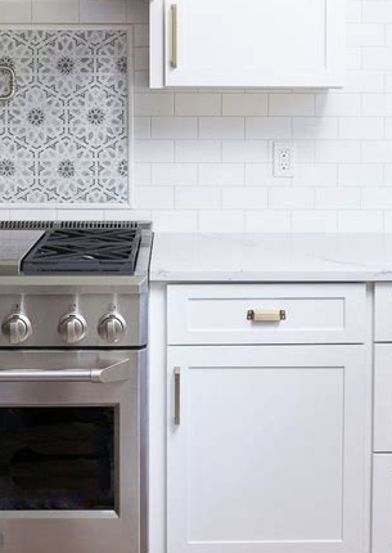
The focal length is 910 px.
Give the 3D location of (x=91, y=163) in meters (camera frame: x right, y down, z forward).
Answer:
(-0.34, -0.37, 2.94)

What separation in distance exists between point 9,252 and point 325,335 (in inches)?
33.9

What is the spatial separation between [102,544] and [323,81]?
4.64 ft

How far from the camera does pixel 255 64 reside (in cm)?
260

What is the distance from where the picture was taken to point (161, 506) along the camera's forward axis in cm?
244

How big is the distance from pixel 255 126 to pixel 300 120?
15 cm

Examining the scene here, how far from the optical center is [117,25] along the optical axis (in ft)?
9.44

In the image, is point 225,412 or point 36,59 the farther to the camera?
point 36,59

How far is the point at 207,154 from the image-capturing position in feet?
9.72

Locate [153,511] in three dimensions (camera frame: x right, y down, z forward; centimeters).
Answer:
(-11, 62, 244)

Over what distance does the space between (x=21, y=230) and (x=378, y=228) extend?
1.17 metres

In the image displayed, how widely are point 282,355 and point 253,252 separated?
0.36 m

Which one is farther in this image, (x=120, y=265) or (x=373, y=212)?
(x=373, y=212)

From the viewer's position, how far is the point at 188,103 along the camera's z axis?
2929mm

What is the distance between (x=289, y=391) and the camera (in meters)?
2.40

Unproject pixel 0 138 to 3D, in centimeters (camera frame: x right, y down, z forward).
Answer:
(-63, -45, 291)

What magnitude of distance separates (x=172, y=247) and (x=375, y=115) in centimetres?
85

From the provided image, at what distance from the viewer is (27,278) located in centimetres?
222

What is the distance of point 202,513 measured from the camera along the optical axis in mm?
2442

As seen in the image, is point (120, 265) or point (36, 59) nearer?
point (120, 265)

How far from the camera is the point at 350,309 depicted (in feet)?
7.81
